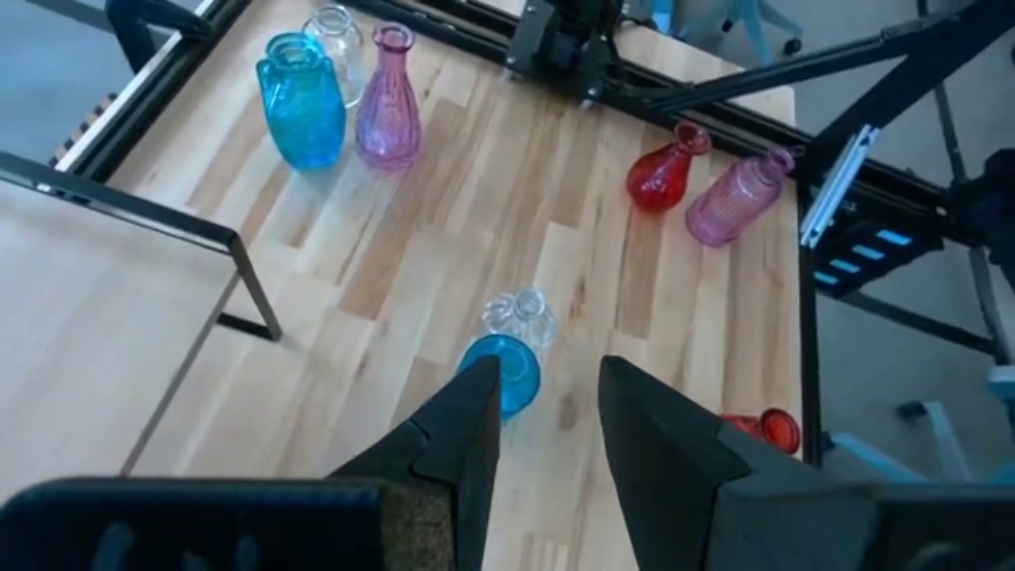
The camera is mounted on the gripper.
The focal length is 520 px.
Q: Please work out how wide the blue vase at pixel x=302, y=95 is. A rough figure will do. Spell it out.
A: sixty-three millimetres
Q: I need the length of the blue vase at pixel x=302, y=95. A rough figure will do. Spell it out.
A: one hundred twenty millimetres
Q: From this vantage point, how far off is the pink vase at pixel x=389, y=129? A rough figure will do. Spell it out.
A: five hundred seven millimetres
